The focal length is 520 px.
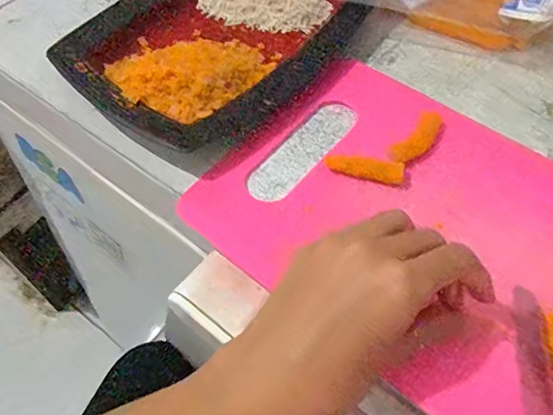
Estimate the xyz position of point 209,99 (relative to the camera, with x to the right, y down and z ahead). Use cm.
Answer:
(-4.7, -7.5, 34.9)

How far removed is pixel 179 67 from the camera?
0.350 metres

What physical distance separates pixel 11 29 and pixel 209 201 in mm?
272

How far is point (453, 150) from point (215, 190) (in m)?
0.161

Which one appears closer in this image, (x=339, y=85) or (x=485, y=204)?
(x=485, y=204)

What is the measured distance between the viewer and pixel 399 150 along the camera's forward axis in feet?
1.173

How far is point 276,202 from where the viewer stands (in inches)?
13.41

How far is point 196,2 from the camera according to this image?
0.437 m

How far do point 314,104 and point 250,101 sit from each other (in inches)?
1.91

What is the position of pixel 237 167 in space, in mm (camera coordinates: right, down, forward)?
(-28, -28, 347)

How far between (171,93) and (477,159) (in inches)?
8.24

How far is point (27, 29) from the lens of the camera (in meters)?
0.442

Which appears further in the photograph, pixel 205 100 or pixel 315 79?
pixel 315 79

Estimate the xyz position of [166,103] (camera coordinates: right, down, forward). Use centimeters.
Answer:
(-7.6, -7.2, 34.4)

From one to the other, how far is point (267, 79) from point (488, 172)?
0.160 metres

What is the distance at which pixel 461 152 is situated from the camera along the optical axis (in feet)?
1.195

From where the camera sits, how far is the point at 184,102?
343 millimetres

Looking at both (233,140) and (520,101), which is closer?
(233,140)

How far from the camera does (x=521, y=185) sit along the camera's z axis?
36.2cm

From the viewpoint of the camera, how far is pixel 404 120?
37.2cm

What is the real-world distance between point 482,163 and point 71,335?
1.056 meters
